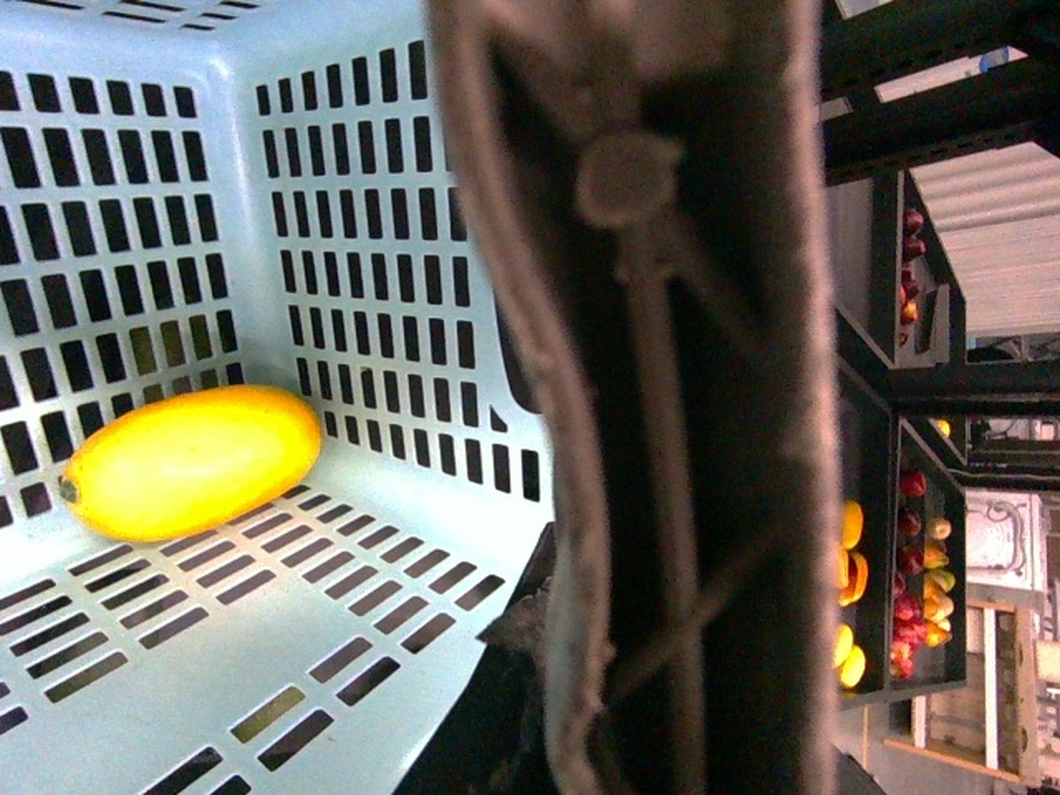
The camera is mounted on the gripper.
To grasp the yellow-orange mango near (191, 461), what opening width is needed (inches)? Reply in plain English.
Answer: The physical width of the yellow-orange mango near (191, 461) comes out to 2.3 in.
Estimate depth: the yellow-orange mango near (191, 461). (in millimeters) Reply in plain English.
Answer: Relative to the camera, the yellow-orange mango near (191, 461) sits at a depth of 273 mm.
